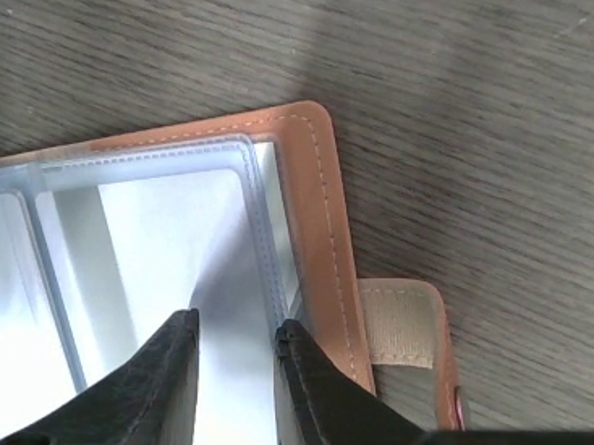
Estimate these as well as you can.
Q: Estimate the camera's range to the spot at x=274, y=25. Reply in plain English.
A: Approximately 133 millimeters.
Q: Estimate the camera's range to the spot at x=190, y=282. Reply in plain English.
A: Approximately 151 millimeters.
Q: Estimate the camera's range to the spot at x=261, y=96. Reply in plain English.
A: Approximately 139 millimeters.
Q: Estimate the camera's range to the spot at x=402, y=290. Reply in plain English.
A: Approximately 142 millimeters.
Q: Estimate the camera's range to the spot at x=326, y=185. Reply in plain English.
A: Approximately 138 millimeters.
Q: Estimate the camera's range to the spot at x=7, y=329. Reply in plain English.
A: Approximately 172 millimeters.
